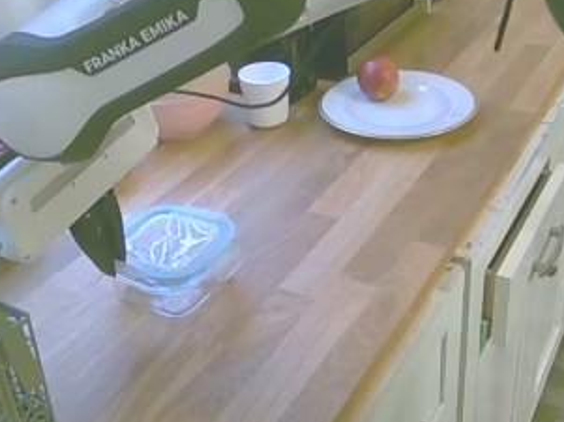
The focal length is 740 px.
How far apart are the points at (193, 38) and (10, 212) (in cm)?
27.8
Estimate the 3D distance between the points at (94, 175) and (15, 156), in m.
0.087
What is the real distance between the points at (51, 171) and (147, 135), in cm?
12.6
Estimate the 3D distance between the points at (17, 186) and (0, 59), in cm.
16.8
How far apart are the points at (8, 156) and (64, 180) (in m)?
0.061
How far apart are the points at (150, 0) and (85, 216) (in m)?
0.332
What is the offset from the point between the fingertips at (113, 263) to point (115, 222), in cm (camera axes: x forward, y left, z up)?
-2.5, -0.8, 4.6
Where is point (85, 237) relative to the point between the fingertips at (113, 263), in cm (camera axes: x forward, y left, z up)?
-4.2, 1.7, 3.4
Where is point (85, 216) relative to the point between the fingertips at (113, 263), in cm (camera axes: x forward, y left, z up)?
-6.4, 1.1, 5.7
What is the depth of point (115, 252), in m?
0.762
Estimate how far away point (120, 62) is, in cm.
46.5
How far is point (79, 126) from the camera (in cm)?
49.5
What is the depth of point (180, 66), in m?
0.461
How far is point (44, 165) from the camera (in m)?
0.645
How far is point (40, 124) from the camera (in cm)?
49.2
